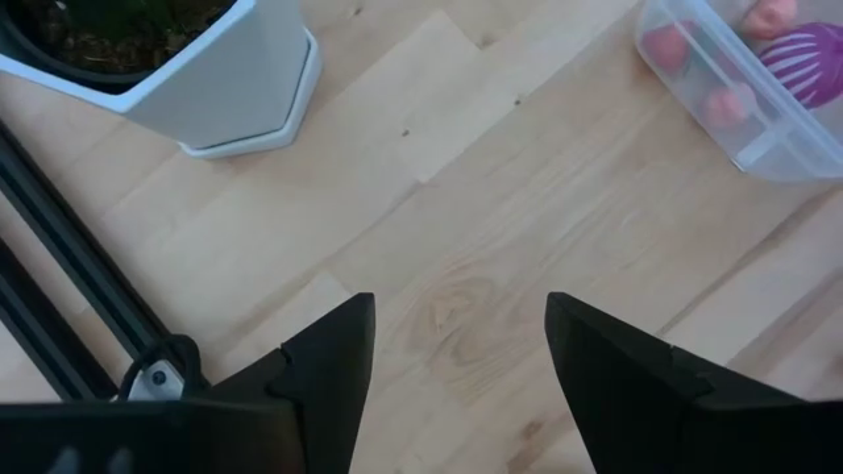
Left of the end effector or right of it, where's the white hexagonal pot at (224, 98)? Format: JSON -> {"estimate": "left"}
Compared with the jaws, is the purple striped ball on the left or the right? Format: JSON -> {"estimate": "right"}
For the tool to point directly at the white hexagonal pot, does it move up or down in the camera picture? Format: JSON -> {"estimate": "up"}
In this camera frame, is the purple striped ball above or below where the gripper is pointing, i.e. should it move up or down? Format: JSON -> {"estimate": "up"}
